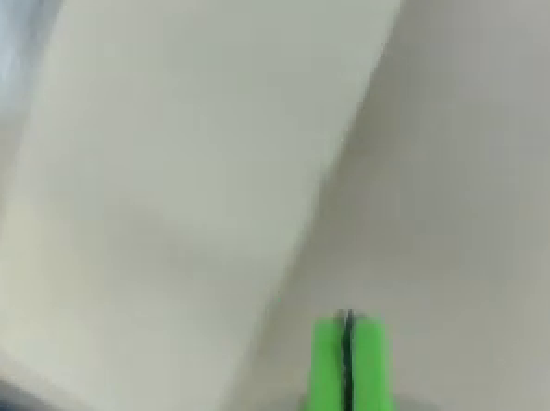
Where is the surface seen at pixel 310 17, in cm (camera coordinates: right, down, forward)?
(1.2, -6.7, 23.3)

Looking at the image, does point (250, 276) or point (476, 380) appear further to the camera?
point (476, 380)

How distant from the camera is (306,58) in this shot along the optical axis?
9.31 inches

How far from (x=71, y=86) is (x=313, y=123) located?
94 mm

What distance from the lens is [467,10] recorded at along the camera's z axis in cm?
33.3

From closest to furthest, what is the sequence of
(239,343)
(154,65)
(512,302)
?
(154,65) → (239,343) → (512,302)

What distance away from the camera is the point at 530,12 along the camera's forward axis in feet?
1.086

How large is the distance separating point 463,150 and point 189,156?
173mm

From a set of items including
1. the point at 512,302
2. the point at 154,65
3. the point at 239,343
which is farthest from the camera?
the point at 512,302

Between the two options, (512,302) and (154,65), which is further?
(512,302)

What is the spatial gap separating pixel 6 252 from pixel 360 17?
0.570 ft

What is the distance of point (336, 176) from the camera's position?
36.6cm

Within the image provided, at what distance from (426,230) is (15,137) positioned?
0.795 feet

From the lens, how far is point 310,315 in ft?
1.285

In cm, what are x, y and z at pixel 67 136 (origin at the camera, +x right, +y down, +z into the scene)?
(-8.1, -2.7, 25.3)

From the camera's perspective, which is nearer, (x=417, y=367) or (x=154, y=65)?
(x=154, y=65)

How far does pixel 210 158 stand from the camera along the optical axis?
0.819 ft

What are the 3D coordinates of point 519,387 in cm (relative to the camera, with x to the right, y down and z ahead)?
(15.5, 11.8, 39.9)

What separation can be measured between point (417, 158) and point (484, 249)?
68 millimetres

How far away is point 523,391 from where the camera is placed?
40.0cm

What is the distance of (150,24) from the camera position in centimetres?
23.8

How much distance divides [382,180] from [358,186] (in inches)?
0.54

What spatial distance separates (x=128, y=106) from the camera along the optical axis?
0.812 ft
